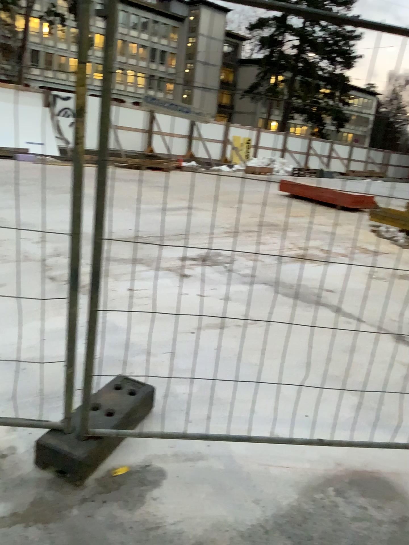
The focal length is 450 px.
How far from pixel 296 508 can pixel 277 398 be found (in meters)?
0.74

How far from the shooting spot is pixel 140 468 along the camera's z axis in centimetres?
207

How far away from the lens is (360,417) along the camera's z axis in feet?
8.48

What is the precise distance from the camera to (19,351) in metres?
2.86

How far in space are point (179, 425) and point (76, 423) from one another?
61 centimetres

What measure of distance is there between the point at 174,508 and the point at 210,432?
1.89ft

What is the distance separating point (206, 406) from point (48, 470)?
0.94 m

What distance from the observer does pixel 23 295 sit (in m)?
3.62

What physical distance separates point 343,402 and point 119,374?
4.32 ft

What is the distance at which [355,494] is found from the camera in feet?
6.87

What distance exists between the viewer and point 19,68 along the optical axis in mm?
1583

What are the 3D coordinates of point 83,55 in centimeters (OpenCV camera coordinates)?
(-42, -74, 158)

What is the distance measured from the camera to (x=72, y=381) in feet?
7.11

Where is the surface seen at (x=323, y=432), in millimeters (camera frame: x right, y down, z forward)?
(662, 914, 2494)

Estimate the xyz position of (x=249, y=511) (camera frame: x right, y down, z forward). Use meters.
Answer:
(0.19, 1.03, 1.91)

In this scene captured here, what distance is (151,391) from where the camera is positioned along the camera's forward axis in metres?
2.52

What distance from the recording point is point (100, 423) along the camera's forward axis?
7.11 feet
